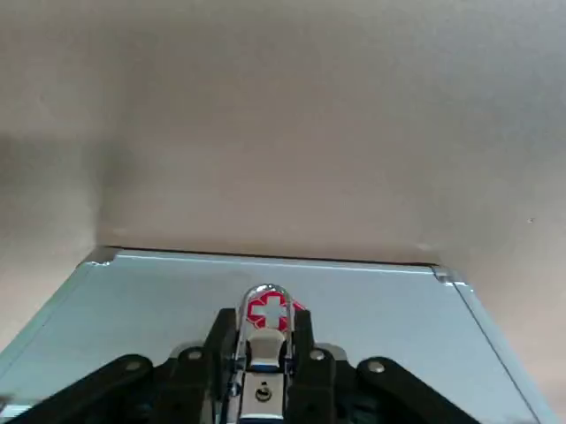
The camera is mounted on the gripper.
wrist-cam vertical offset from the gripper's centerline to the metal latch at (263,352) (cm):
0.6 down
